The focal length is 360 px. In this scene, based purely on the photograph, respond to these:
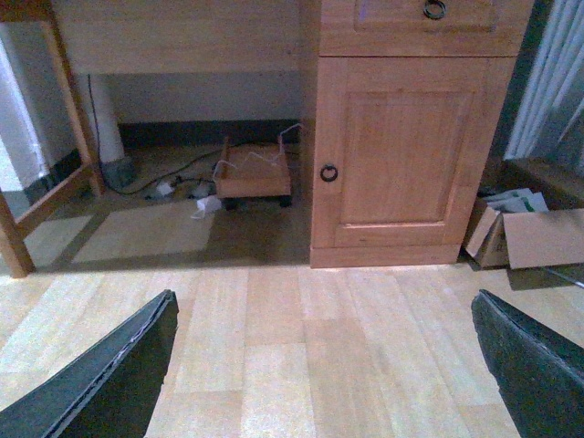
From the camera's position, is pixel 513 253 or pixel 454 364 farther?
pixel 513 253

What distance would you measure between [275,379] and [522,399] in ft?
2.236

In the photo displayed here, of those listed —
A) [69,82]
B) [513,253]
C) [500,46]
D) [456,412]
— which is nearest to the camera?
[456,412]

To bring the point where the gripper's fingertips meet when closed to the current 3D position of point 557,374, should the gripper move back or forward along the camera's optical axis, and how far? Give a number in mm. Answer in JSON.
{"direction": "back", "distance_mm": 28}

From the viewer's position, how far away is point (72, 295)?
0.911m

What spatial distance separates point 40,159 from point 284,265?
96.1cm

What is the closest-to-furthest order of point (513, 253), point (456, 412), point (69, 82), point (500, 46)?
point (456, 412) → point (500, 46) → point (513, 253) → point (69, 82)

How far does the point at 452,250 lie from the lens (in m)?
1.017

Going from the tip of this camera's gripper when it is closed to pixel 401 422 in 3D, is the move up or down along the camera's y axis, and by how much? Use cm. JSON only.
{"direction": "down", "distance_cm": 32.1}

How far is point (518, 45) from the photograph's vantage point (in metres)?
0.751

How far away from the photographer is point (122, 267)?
1004mm

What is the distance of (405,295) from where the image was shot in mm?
891

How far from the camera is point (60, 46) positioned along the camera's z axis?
1151 millimetres

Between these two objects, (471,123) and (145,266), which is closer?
(471,123)

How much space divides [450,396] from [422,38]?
0.700 meters

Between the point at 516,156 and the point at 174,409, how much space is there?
132.8cm

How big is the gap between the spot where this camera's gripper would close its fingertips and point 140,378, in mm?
48

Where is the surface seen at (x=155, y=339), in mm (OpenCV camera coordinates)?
(-33, 28, 86)

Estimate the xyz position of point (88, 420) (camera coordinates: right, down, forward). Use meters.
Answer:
(-0.036, 0.035, 0.064)

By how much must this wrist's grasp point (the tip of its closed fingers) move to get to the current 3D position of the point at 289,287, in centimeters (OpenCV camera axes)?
(-1.5, 14.1, 82.1)

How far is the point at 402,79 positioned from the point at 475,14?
178 millimetres

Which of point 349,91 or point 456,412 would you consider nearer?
point 456,412

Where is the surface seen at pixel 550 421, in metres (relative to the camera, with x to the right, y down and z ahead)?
(0.054, 0.041, 0.075)

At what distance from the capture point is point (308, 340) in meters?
0.785

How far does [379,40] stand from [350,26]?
0.211ft

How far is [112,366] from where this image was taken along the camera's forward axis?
7.1cm

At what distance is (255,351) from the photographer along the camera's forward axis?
760mm
